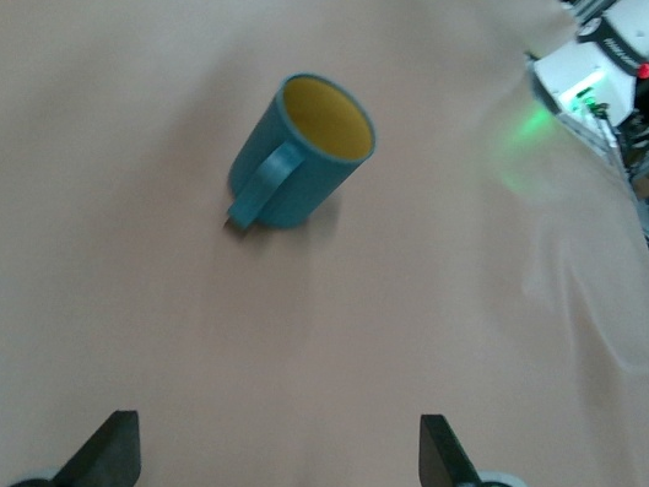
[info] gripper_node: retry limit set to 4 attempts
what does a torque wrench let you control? how tightly a bolt is turned
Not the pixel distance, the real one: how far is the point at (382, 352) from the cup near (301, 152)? Straight-line distance, the point at (382, 352) to the cup near (301, 152): 173 mm.
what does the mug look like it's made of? ceramic, by the look of it
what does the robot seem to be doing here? reaching for a mug
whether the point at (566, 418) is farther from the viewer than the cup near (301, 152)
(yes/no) yes
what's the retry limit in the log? the retry limit is 4 attempts.
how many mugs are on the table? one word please one
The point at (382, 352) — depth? The scene depth at the point at (382, 352) is 380 mm.
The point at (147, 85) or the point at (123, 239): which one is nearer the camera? When the point at (147, 85) and the point at (123, 239) are compared by distance to the camera, the closer is the point at (123, 239).
